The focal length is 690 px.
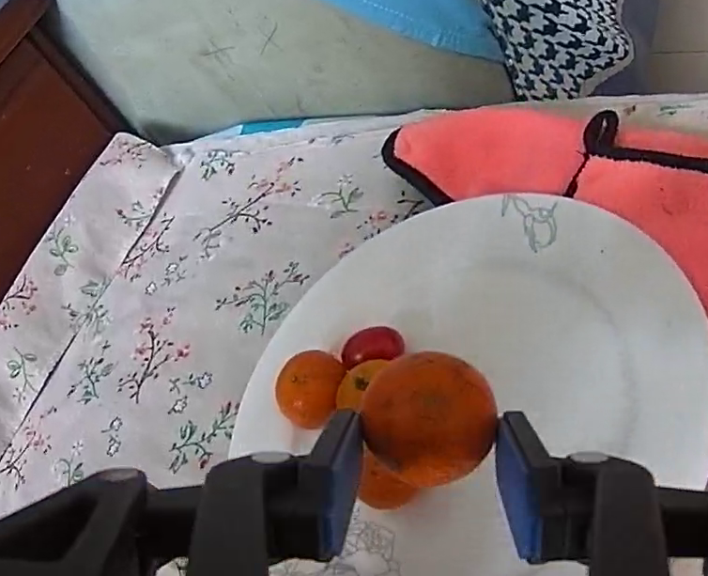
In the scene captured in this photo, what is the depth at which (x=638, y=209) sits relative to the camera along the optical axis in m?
0.26

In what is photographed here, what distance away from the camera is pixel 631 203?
26.1 centimetres

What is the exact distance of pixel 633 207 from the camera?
0.853 feet

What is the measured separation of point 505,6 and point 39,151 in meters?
0.35

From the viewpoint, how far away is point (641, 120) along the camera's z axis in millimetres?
312

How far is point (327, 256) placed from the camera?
0.37 m

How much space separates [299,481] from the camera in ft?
0.34

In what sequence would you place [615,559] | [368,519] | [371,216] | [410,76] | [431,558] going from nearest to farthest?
1. [615,559]
2. [431,558]
3. [368,519]
4. [371,216]
5. [410,76]

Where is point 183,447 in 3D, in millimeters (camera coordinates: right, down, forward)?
(-86, 80, 338)

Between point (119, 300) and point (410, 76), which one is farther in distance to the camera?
point (119, 300)

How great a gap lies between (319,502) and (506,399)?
0.17 metres

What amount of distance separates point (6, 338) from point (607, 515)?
0.45m

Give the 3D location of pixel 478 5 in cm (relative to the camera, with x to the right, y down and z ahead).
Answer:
(7.0, -16.3, 37.7)

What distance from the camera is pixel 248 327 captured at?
0.37m

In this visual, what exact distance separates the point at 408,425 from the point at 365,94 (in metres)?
0.33

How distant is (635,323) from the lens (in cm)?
23.9

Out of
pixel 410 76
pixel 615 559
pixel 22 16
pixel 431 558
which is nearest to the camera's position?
pixel 615 559

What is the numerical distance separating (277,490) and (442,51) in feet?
1.10

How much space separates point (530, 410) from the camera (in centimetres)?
25.0

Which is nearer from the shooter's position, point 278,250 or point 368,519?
point 368,519

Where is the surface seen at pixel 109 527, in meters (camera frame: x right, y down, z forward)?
(-0.030, 0.029, 0.078)

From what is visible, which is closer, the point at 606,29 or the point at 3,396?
the point at 3,396

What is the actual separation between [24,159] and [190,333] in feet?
0.71
